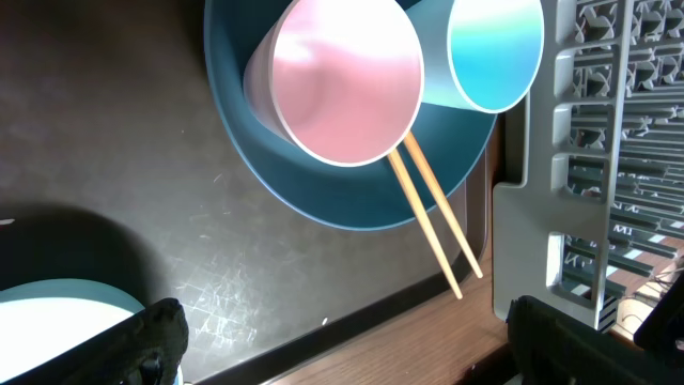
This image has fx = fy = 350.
Which is the shorter reach from the fingertips, the light blue cup near x=481, y=35 or the pink cup near x=333, y=75?
Answer:
the pink cup
